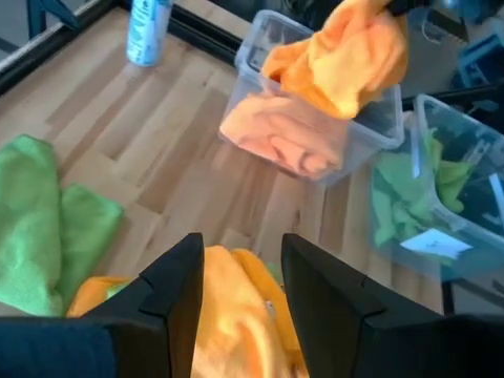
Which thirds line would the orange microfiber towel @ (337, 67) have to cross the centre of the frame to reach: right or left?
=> left
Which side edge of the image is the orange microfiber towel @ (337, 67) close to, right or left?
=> right
